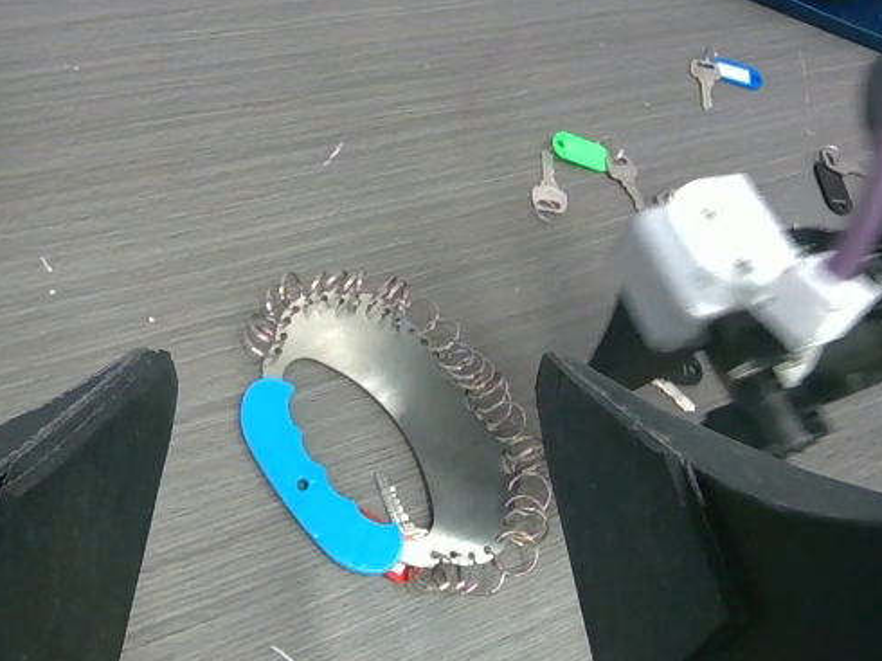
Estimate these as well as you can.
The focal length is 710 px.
Assume the green key near column 575, row 148 stays where it is. Does the gripper need to move right to align with it? Reply YES or NO.
Answer:
YES
In what sideways direction, relative to this photo, does the plain silver key near column 551, row 200 have to be moved to line up with the gripper?
Answer:
left
